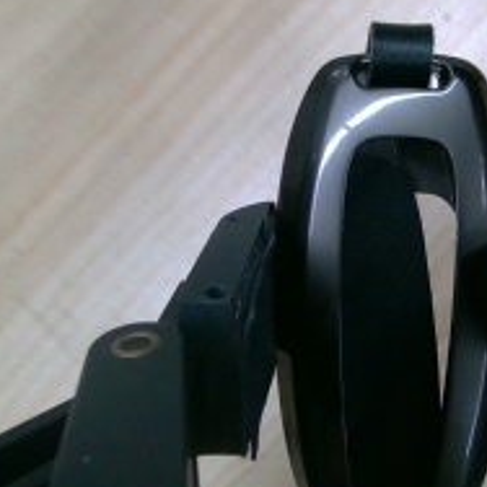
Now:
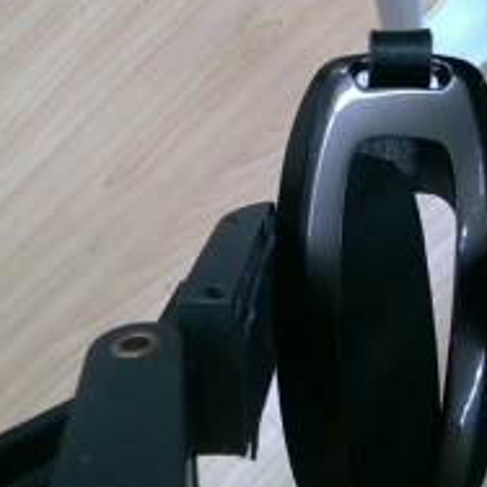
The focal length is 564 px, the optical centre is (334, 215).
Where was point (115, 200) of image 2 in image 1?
out of view
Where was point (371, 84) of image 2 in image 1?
moved
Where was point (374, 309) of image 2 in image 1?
moved
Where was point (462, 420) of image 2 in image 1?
moved
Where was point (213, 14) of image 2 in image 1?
out of view
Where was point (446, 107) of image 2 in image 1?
moved
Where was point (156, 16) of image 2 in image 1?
out of view
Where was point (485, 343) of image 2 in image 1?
on the gripper
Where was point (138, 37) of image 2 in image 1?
out of view
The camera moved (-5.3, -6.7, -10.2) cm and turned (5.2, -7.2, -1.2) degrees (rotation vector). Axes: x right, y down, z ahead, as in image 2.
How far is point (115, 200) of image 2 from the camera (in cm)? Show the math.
Match in image 1: out of view, so can't triangulate
Depth ≈ 35.7 cm
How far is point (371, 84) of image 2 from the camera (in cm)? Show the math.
Match in image 1: it moved, so can't triangulate
Depth ≈ 9.8 cm
